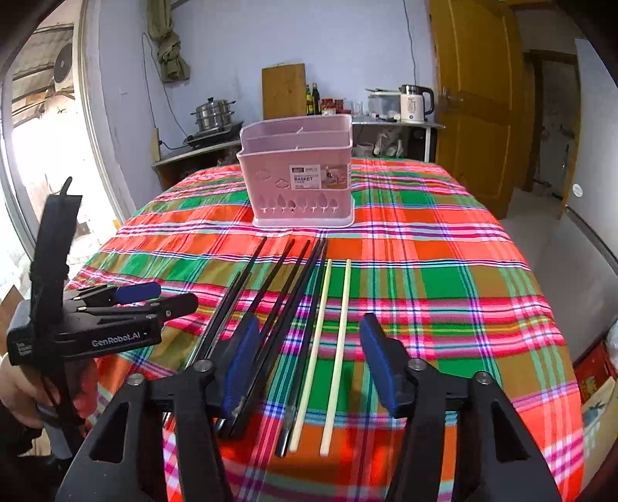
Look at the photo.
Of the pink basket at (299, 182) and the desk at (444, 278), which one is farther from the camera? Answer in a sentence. Of the desk at (444, 278) and the pink basket at (299, 182), the more distant from the viewpoint is the pink basket.
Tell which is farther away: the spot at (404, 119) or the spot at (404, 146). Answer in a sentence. From the camera's viewpoint, the farther of the spot at (404, 119) and the spot at (404, 146) is the spot at (404, 146).
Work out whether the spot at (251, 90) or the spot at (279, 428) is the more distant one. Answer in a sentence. Comparing how far the spot at (251, 90) and the spot at (279, 428) are from the camera, the farther is the spot at (251, 90).
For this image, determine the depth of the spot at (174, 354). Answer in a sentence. Seen from the camera, the spot at (174, 354) lies at a depth of 18.1 cm.
